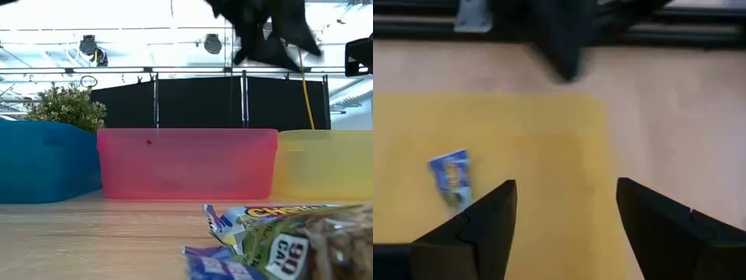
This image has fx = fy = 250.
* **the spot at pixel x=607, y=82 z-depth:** 34 centimeters
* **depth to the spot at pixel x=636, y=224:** 9 centimeters
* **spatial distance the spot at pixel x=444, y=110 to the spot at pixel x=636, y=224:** 28 centimeters
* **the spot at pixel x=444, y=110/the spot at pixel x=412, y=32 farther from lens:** the spot at pixel x=412, y=32
